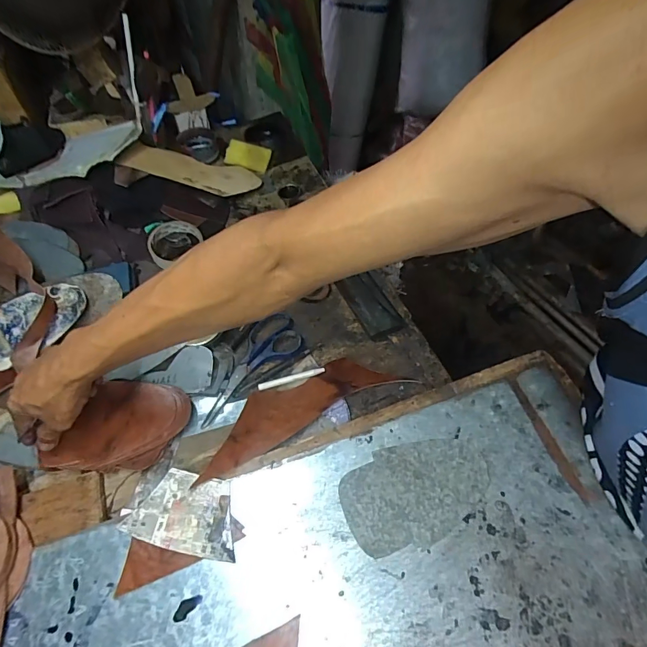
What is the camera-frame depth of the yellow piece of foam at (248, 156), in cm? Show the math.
Edge pixels: (225, 150), (269, 162)
Actual size across the view ≈ 9.0 cm
Size in pixels = √((269 - 225)² + (162 - 150)²) = 46 px
Focal length ≈ 400 px
Depth = focal length · actual size / size in pixels = 400 · 9.0 / 46 = 78.3 cm
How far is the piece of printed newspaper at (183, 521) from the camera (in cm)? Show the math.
Edge pixels: (118, 525), (234, 553)
Actual size across the view ≈ 12.4 cm
Size in pixels = √((234 - 118)² + (553 - 525)²) = 119 px
Depth = focal length · actual size / size in pixels = 400 · 12.4 / 119 = 41.7 cm
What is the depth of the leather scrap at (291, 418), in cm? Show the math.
Edge pixels: (192, 487), (397, 378)
Actual size across the view ≈ 28.4 cm
Size in pixels = √((397 - 192)² + (487 - 378)²) = 232 px
Depth = focal length · actual size / size in pixels = 400 · 28.4 / 232 = 49.0 cm
